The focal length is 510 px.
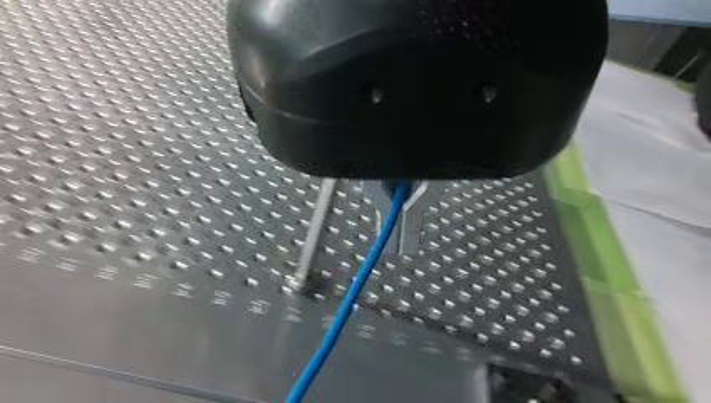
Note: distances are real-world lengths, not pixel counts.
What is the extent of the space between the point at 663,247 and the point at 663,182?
14.5 centimetres

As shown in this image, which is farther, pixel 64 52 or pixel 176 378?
pixel 64 52

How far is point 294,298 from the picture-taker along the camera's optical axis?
0.943ft

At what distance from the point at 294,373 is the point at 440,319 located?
97 mm

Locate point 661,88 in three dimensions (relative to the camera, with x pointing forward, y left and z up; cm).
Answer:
(79.4, -46.6, 20.1)

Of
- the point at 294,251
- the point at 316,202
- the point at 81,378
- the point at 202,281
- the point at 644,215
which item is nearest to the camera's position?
the point at 81,378

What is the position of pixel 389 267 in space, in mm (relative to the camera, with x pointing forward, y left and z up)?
(328, -18, -32)

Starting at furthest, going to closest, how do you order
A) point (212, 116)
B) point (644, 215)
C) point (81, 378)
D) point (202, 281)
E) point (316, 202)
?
1. point (644, 215)
2. point (212, 116)
3. point (316, 202)
4. point (202, 281)
5. point (81, 378)

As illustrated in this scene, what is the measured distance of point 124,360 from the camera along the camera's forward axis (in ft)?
0.771

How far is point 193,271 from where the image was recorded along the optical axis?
0.930 ft

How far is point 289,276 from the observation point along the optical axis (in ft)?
0.979

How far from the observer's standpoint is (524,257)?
0.370m

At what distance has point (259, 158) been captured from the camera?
0.376m

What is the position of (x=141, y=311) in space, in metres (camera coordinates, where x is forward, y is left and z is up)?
(0.256, 0.110, -0.047)

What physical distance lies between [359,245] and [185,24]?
327mm

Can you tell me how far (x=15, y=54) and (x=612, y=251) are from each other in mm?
492

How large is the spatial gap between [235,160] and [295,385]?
0.184m

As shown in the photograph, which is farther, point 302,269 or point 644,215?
point 644,215

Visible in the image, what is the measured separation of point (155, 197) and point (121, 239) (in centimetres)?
4.1

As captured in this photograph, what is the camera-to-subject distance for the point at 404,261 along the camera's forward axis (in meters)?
0.334

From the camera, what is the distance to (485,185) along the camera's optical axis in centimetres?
42.9

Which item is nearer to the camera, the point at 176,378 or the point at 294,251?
the point at 176,378

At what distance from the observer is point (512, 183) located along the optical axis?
0.443 m
